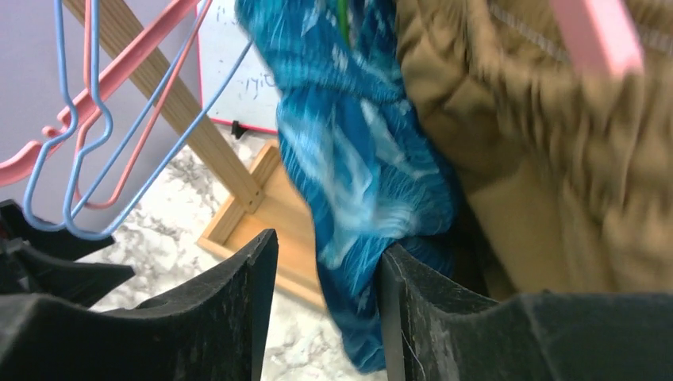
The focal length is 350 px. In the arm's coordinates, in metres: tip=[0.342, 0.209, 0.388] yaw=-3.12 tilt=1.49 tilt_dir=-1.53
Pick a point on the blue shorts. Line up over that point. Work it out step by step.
Blue shorts: at (356, 143)
Going straight down, the gripper lands at: (326, 236)
Gap right in the picture: about 0.020 m
Gap up in the picture: about 0.017 m
Picture right, in the arm's axes = (cos(yaw), sin(yaw)) = (cos(-3.12), sin(-3.12)) = (-1.000, -0.022)
Picture up, in the arm's axes = (-sin(yaw), cos(yaw)) = (0.022, -1.000)
Move = gap right * picture right + gap up * picture up = 0.020 * (-1.000, -0.022) + 0.017 * (0.022, -1.000) = (-0.020, -0.017) m
Goal = tip + move = (0.342, 0.209) + (-0.020, -0.017) = (0.322, 0.192) m
Length of the move = sqrt((-0.020)^2 + (-0.017)^2) = 0.026 m
Lined up already (within 0.02 m)? 0.026 >= 0.02, so no
